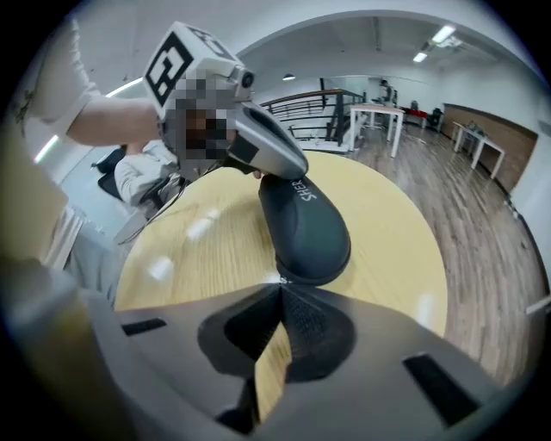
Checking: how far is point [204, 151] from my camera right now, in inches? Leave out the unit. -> 4.7
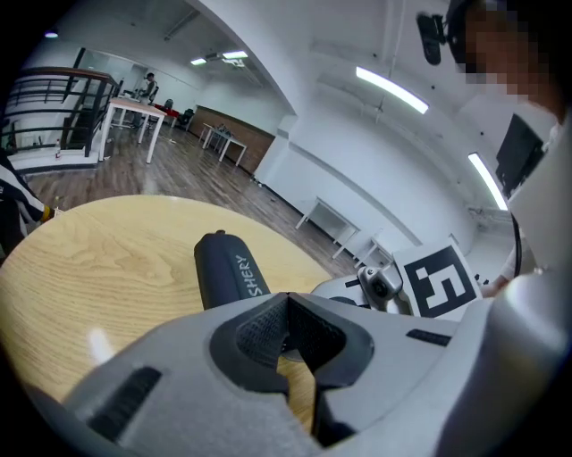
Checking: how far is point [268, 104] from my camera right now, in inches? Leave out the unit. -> 131.5
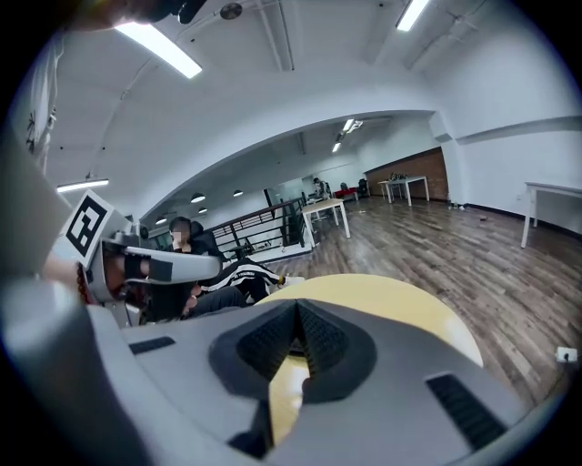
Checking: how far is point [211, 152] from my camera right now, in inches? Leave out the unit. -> 89.3
